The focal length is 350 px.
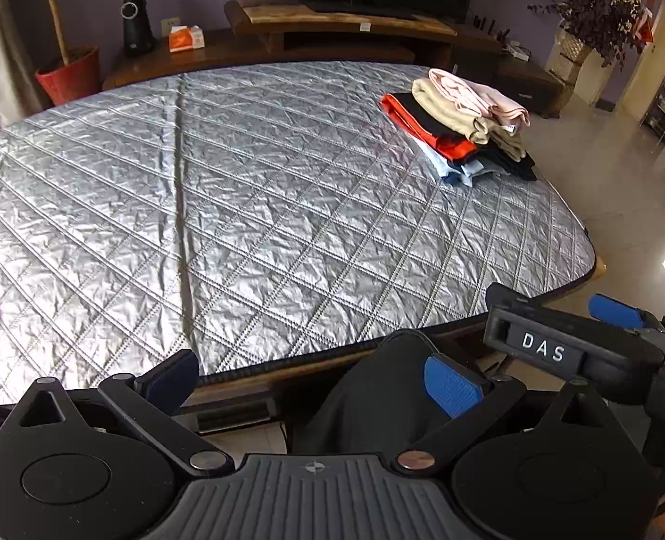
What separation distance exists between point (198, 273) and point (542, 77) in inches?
84.51

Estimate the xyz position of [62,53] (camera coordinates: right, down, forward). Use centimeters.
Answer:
(-93.9, -77.8, 79.1)

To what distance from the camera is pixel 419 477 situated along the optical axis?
0.057 metres

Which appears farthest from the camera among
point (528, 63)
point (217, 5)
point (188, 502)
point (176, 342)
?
point (528, 63)

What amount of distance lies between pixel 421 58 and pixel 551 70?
4.077 feet

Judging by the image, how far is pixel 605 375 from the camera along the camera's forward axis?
105mm

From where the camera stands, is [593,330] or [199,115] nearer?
[593,330]

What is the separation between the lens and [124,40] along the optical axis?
0.976 m

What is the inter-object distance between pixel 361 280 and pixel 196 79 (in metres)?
0.588

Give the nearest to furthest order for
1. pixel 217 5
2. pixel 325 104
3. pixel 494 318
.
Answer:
pixel 494 318 < pixel 325 104 < pixel 217 5

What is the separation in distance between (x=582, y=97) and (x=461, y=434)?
147.53 inches

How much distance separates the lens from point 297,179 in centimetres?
48.2

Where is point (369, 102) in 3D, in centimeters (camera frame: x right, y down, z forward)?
(7.7, -33.5, 64.5)

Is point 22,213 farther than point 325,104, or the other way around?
point 325,104

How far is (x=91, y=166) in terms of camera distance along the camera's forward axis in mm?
457

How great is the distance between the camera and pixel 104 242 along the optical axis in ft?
1.252

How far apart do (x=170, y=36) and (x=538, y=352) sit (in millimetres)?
1443

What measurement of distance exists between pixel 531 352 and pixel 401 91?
70.7 centimetres

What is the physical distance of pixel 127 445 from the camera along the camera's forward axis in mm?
57

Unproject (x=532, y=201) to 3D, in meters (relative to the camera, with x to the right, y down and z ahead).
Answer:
(0.350, -0.119, 0.539)

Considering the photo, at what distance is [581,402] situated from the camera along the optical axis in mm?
75

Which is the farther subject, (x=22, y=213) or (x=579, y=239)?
(x=579, y=239)

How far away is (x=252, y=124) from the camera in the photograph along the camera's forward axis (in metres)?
0.553
